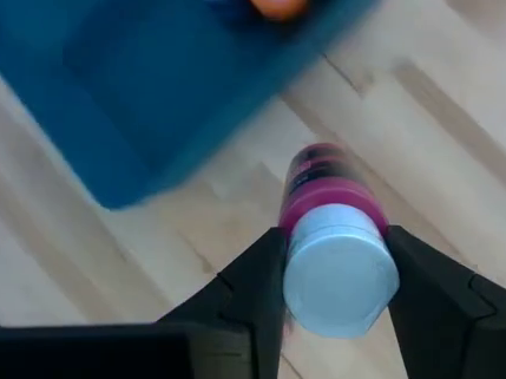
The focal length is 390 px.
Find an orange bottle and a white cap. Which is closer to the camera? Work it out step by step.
Orange bottle: pixel (280, 5), depth: about 21.9 cm
White cap: pixel (340, 274), depth: about 8.6 cm
Comparison: 8.6 < 21.9
Answer: white cap
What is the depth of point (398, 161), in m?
0.280
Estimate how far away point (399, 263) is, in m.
0.089
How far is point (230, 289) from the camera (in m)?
0.069
